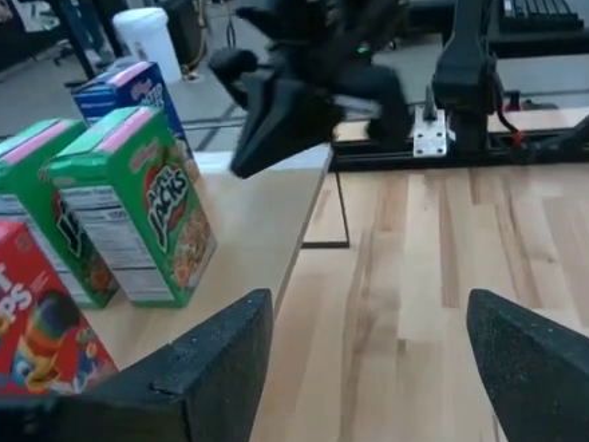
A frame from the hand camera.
For the point at x=307, y=306 versus the point at x=346, y=51, closer to the camera is the point at x=346, y=51.
For the point at x=478, y=18 versus the point at x=59, y=176, closer to the camera is the point at x=59, y=176.
For the point at x=75, y=23 versus the point at x=516, y=214, closer to the camera is the point at x=516, y=214.
The camera is separated from the point at x=573, y=47 by 85.5 cm.
distance from the point at x=346, y=51 to the point at x=516, y=214 is roughly 34.6 cm
